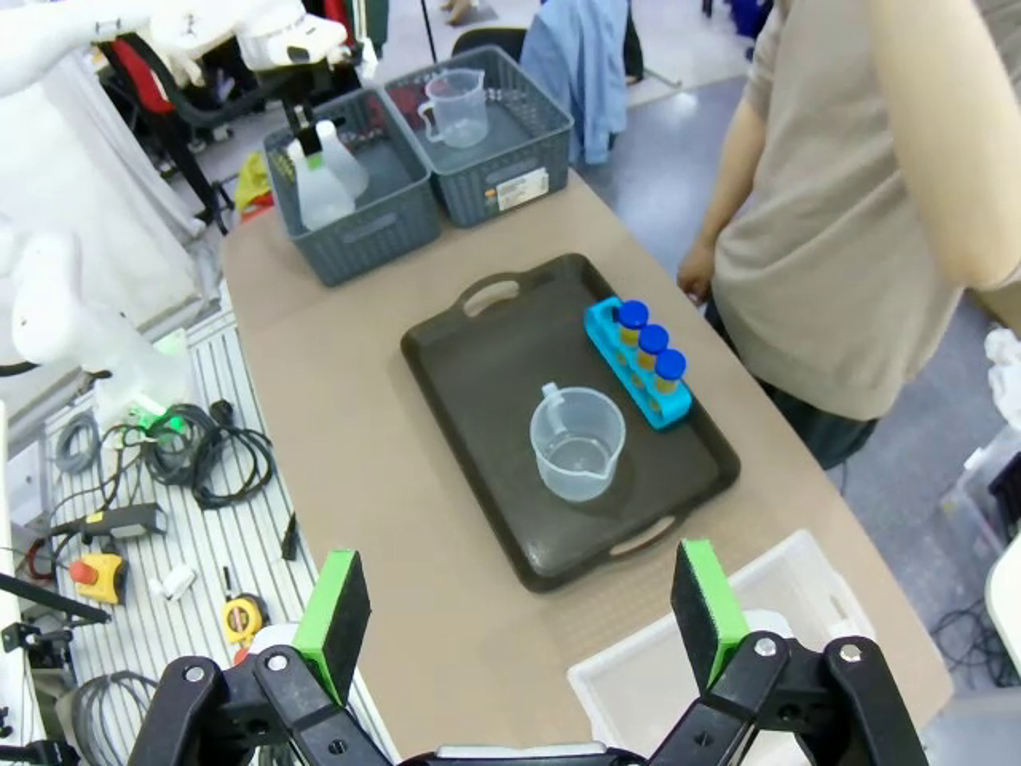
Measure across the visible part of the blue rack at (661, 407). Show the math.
Physical size ≈ 17.6 cm
Opposite edges: (597, 304), (679, 420)
Apparent size = √((679 − 597)² + (420 − 304)²) = 142 px
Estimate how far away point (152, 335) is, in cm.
199.2
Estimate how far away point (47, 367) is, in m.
1.827
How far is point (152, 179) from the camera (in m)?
1.896
